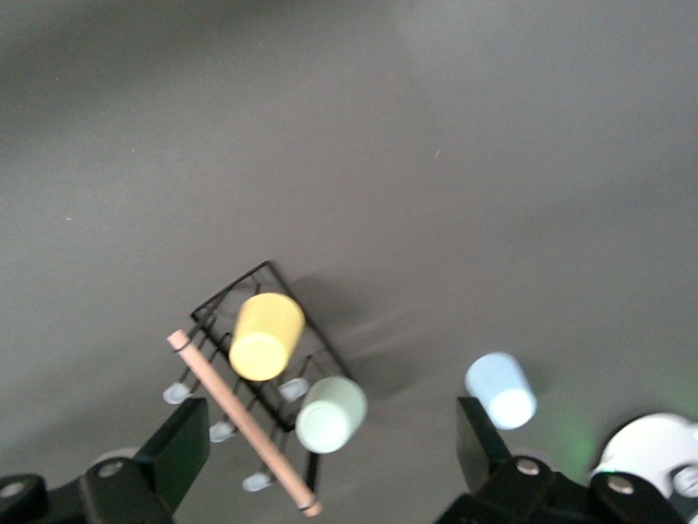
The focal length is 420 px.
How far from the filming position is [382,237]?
0.56m

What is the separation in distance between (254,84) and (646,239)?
551 millimetres

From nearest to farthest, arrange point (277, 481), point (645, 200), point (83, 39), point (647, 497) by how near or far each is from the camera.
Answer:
point (647, 497) < point (83, 39) < point (645, 200) < point (277, 481)

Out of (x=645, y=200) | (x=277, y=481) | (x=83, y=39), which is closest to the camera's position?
(x=83, y=39)

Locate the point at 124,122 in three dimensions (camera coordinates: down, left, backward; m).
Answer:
(-0.172, 0.277, -0.511)

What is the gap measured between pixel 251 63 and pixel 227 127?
7.9 cm

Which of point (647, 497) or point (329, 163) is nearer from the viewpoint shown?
point (647, 497)

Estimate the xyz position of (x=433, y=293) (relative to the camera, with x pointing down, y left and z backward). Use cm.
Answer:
(4.0, -11.2, -57.9)

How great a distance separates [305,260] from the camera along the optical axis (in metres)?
0.56

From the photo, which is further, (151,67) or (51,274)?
(51,274)

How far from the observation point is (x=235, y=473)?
64.8 cm

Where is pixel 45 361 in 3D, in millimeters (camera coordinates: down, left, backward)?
(139, 434, -592)

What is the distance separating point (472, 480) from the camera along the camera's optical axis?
0.417 ft

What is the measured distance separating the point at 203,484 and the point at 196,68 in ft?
1.96

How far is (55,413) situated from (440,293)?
23.05 inches

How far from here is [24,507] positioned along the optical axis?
0.09m

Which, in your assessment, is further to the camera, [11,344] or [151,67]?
[11,344]

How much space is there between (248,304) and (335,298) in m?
0.13

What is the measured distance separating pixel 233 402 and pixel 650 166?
58.3cm

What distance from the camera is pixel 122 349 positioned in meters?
0.59

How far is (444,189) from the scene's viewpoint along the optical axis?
0.54 meters

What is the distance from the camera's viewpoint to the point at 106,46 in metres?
0.49

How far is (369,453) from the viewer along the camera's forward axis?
64.5 cm
